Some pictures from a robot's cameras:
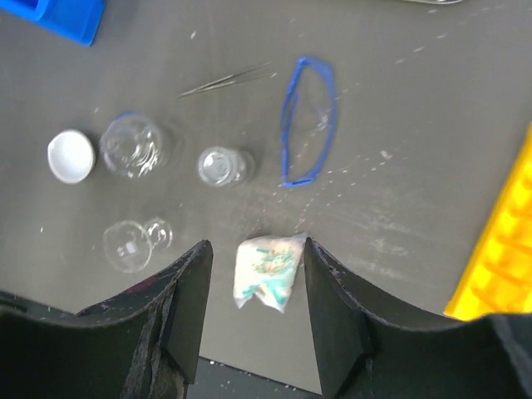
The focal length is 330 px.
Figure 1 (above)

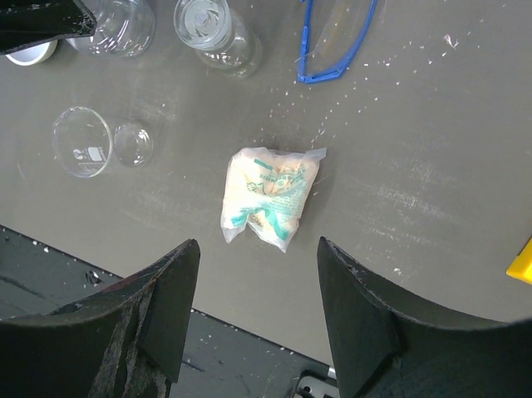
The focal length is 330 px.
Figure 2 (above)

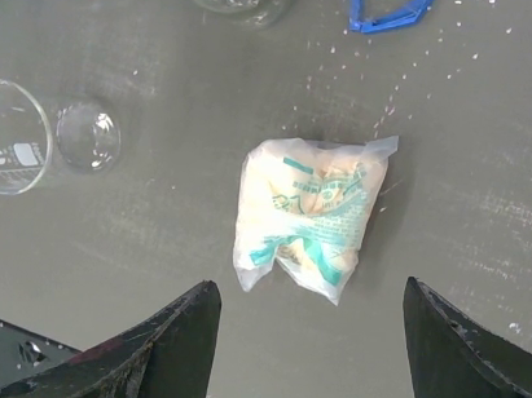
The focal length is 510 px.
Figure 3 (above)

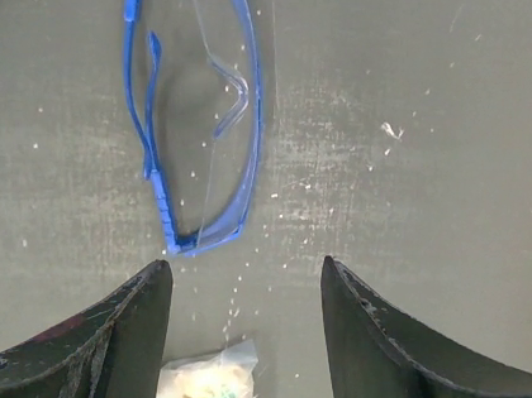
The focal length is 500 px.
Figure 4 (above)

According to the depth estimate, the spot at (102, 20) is 21.4 cm from the camera.
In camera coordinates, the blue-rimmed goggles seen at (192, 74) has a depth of 22.6 cm.
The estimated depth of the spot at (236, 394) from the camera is 25.1 cm.
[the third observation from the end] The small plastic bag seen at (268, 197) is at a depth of 27.0 cm.
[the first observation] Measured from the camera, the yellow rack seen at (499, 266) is 35.6 cm away.
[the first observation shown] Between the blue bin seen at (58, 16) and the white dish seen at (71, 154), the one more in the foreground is the blue bin.
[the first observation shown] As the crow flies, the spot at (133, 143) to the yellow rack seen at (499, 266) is 42.4 cm.
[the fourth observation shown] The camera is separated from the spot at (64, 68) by 21.7 cm.
